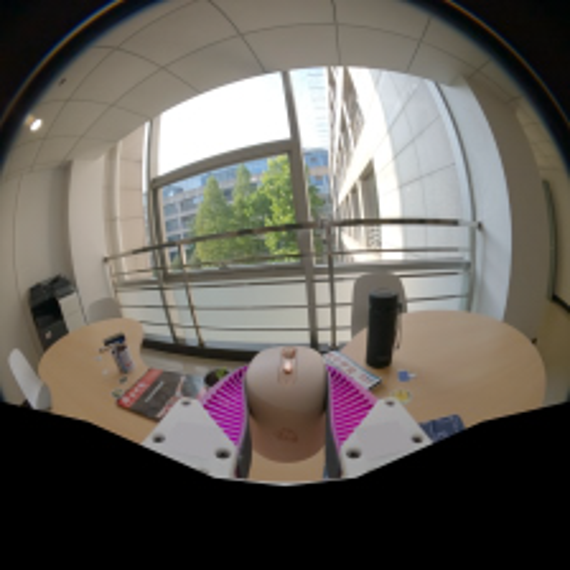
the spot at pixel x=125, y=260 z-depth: 2.21 meters
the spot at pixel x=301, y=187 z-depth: 1.61 meters
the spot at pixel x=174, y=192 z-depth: 1.89 meters
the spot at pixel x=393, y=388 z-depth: 0.46 meters
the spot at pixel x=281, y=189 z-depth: 1.68 meters
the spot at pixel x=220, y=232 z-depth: 1.81 meters
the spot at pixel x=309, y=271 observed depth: 1.75 meters
